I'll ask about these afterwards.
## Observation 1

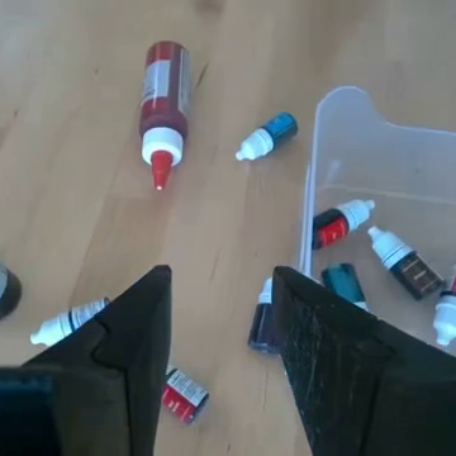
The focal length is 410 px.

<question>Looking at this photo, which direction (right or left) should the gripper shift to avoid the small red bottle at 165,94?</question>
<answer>right</answer>
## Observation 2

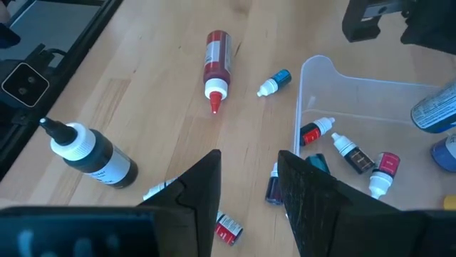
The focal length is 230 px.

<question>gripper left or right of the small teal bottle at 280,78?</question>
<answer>left</answer>
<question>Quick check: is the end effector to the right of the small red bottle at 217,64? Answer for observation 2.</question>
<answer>yep</answer>
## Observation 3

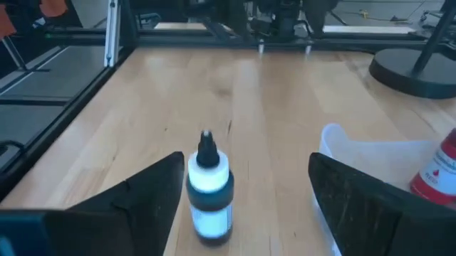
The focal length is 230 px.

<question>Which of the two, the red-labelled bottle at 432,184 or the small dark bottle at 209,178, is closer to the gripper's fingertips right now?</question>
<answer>small dark bottle</answer>
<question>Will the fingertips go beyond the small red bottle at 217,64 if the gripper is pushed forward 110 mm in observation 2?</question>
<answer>nope</answer>
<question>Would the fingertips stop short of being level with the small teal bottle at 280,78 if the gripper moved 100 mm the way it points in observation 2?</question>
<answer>yep</answer>
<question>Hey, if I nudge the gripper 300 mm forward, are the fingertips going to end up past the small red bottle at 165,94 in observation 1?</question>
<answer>yep</answer>
